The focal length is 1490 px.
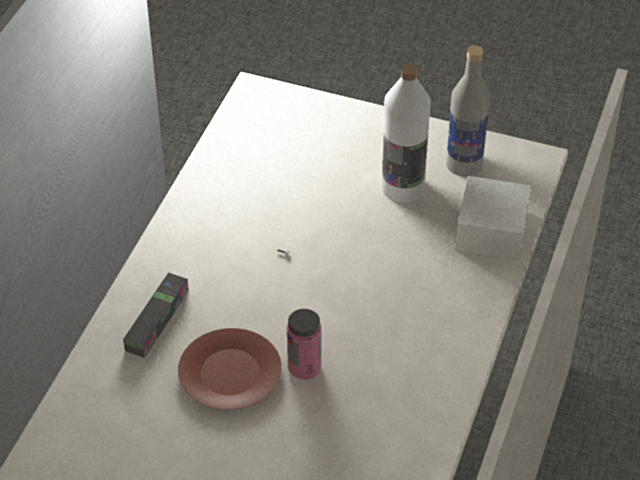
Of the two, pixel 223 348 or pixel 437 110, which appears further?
pixel 437 110

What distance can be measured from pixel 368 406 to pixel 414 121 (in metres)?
0.562

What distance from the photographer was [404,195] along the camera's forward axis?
298.3cm

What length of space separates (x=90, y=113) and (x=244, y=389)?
30.05 inches

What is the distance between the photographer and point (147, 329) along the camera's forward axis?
8.941 ft

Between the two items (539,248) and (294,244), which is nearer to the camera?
(294,244)

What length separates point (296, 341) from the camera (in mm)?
2610

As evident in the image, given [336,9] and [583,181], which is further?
[336,9]

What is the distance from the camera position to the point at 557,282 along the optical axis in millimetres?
2562

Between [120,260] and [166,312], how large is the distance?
747mm

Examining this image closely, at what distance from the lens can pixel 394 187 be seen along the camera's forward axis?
2973mm

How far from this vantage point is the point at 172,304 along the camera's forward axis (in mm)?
2776

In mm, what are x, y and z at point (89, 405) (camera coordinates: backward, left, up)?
(-2652, 410, -294)

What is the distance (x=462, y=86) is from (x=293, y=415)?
0.740m

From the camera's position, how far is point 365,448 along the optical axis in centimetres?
258.8

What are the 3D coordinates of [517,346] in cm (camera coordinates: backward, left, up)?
(-364.9, -48.3, -26.0)

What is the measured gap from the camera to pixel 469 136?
9.732 feet
